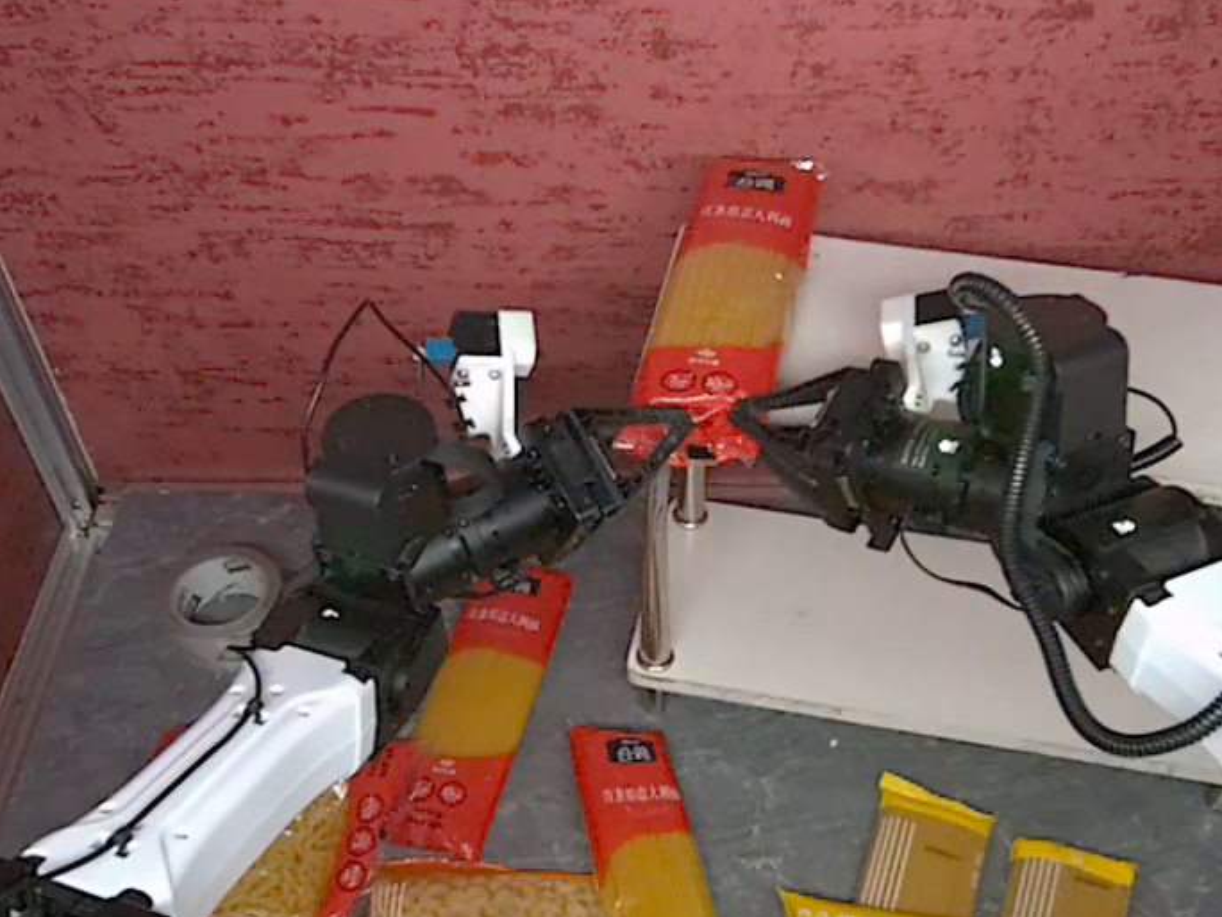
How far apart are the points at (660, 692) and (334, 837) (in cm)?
27.8
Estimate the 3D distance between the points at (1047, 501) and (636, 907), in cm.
45.1
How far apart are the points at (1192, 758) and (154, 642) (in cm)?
84.8
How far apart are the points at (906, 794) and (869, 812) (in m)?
0.032
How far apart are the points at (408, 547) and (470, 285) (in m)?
0.483
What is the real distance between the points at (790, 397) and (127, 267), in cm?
63.1
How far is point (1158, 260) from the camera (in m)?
1.063
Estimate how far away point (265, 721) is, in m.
0.580
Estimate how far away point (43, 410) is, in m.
1.160
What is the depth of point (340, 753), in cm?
61.2
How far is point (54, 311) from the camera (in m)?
1.110
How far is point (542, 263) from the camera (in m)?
1.062
